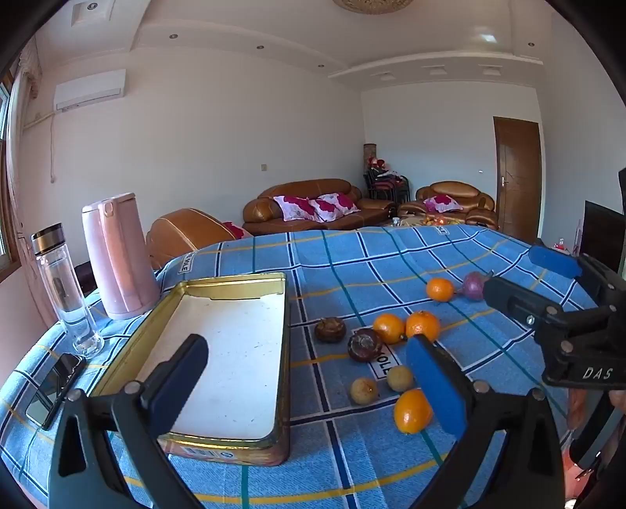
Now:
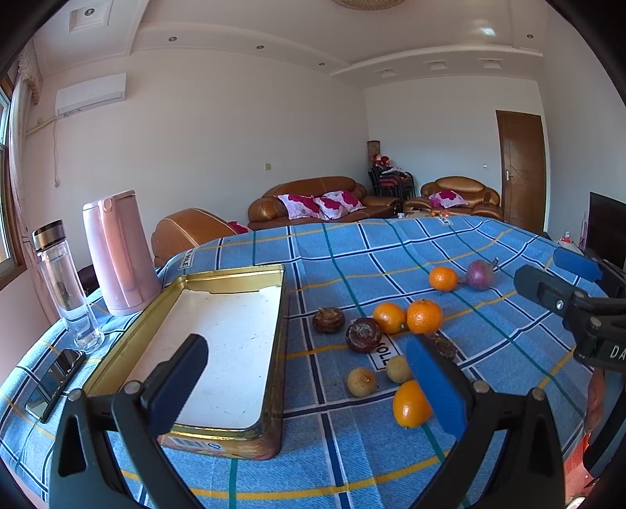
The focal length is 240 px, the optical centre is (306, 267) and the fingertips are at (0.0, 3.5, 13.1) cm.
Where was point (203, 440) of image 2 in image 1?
[217, 450]
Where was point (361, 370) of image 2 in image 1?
[364, 380]
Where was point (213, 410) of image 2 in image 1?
[221, 419]
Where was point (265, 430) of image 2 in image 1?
[278, 439]
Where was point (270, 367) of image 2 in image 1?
[280, 378]
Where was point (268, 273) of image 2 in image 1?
[270, 280]
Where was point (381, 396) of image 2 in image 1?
[382, 403]
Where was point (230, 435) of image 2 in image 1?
[245, 445]
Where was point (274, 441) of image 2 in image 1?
[284, 448]
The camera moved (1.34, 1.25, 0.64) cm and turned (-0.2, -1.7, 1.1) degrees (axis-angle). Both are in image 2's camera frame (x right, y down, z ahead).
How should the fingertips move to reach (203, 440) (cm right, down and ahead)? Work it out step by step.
In image 1: (217, 450)
Lens distortion: too large to triangulate
Estimated depth ~ 12.3 cm
Right of the camera ~ -7.1 cm
Down from the camera ~ 12.0 cm
From the fingertips = (right, down, depth) - fingertips = (-7.1, 12.0, 12.3) - (0.0, 3.5, 13.1) = (-7.1, 8.5, -0.8) cm
If I closed now, would that point be between the fingertips? no
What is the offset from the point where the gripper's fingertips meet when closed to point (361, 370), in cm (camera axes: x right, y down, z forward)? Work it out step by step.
In image 1: (364, 380)
Lens distortion: too large to triangulate
Estimated depth ~ 19.2 cm
Right of the camera ~ 4.8 cm
Down from the camera ~ 9.0 cm
From the fingertips = (right, down, depth) - fingertips = (4.8, 9.0, 19.2) - (0.0, 3.5, 13.1) = (4.8, 5.5, 6.1) cm
If I closed now, would that point be between the fingertips? no
